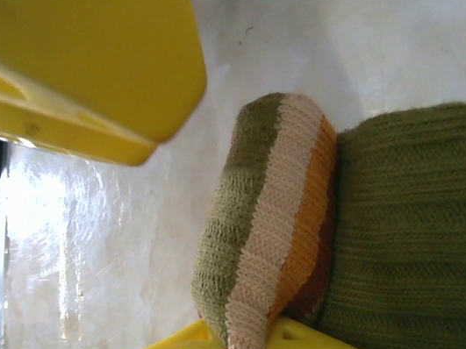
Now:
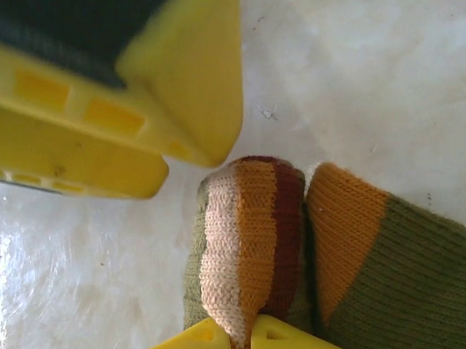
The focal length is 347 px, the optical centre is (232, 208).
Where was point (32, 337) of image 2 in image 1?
[30, 346]
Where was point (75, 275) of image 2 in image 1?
[64, 298]
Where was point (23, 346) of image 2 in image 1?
out of view
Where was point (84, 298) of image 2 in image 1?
[69, 324]
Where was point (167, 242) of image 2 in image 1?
[138, 290]
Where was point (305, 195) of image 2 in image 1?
moved
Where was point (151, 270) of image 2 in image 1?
[123, 315]
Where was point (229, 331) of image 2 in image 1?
moved
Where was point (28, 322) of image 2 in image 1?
[28, 331]
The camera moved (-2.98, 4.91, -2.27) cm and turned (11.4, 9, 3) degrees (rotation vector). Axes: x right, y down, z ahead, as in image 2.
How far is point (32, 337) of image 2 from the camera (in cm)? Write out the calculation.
In image 1: (30, 346)
Lens distortion: small
Corrected for the turn = (30, 346) rotated by (-11.4, -9, -3) degrees = (-71, 474)
Parallax in y = 474 - 337 = 137 px
Pixels from centre = 474 - 208 = 266 px
Depth = (focal length * move down - pixels from centre * move ahead) / parallax = (347 * 4.91 - 266 * (-2.27)) / 137 = (1703.77 - (-603.82)) / 137 = 2307.59 / 137 = 16.8 cm
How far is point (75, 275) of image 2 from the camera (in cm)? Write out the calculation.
In image 1: (64, 298)
Lens distortion: small
Corrected for the turn = (64, 298) rotated by (-11.4, -9, -3) degrees = (-20, 403)
Parallax in y = 403 - 275 = 128 px
Pixels from centre = 403 - 208 = 195 px
Depth = (focal length * move down - pixels from centre * move ahead) / parallax = (347 * 4.91 - 195 * (-2.27)) / 128 = (1703.77 - (-442.65)) / 128 = 2146.42 / 128 = 16.8 cm
